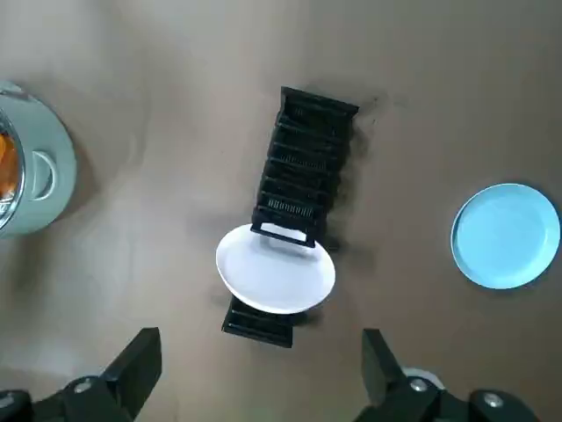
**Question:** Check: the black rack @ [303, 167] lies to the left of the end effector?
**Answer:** no

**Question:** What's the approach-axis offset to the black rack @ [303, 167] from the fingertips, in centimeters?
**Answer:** 41.1 centimeters.

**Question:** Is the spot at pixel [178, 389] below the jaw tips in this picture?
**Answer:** Yes.

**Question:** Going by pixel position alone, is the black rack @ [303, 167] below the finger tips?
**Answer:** No.

